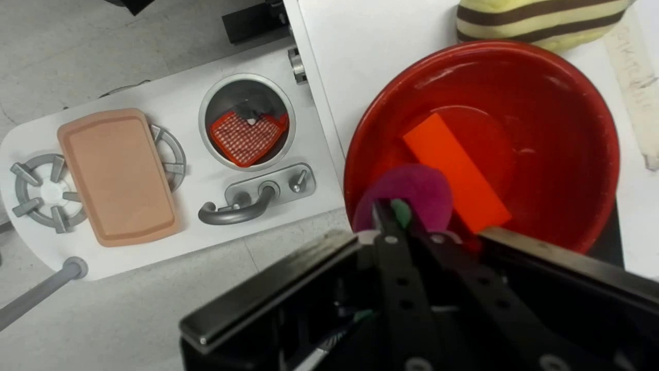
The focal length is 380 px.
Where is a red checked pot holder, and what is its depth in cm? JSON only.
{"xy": [247, 136], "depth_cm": 64.7}
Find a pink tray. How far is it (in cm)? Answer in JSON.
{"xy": [119, 178], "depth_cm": 63.0}
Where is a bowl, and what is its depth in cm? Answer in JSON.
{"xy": [560, 164], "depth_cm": 23.7}
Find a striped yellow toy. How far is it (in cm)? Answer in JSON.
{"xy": [535, 21], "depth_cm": 20.3}
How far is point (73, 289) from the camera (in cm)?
119.6
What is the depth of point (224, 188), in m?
0.66
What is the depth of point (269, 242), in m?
1.14
